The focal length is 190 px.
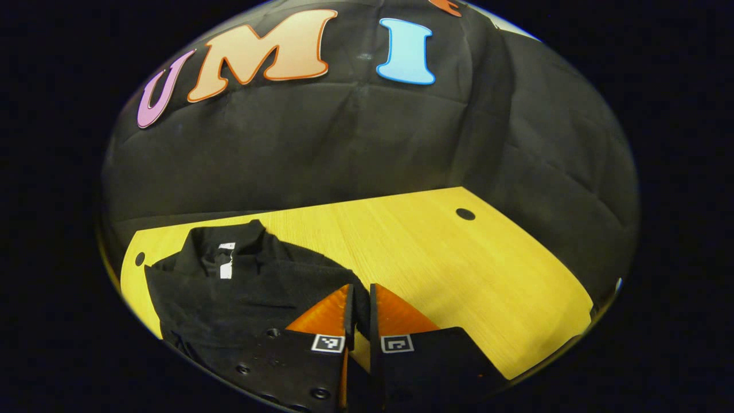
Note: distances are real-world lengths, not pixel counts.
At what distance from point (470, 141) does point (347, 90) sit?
398 mm

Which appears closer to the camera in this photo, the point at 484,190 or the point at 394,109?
the point at 394,109

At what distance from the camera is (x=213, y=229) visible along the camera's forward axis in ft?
0.867

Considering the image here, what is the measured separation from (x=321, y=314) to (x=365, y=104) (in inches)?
17.11

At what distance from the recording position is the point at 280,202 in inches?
16.31

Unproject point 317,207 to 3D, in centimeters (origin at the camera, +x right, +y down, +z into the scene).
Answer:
(-10.1, -0.2, 36.7)

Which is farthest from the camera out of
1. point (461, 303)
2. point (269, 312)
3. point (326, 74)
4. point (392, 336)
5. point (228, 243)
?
point (326, 74)

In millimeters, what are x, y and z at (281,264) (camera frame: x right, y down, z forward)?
(-120, 88, 224)

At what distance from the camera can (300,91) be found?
29.6 centimetres

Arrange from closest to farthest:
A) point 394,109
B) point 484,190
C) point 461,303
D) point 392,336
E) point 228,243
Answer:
point 392,336 → point 461,303 → point 228,243 → point 394,109 → point 484,190

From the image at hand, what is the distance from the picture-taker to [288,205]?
425 mm

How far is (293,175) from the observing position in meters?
0.396

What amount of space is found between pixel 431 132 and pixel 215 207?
612mm

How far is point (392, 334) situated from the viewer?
2.90 inches

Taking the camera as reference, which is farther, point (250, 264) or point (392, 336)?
point (250, 264)

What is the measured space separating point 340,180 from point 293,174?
0.116 metres

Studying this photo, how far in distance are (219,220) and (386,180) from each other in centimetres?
43.1

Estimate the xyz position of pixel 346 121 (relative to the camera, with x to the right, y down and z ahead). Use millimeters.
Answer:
(-47, -226, 367)

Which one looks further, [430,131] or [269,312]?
[430,131]

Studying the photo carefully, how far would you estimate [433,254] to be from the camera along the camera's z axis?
0.918 ft

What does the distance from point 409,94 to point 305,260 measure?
0.468m

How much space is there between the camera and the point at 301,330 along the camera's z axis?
75 mm

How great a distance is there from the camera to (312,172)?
409 millimetres
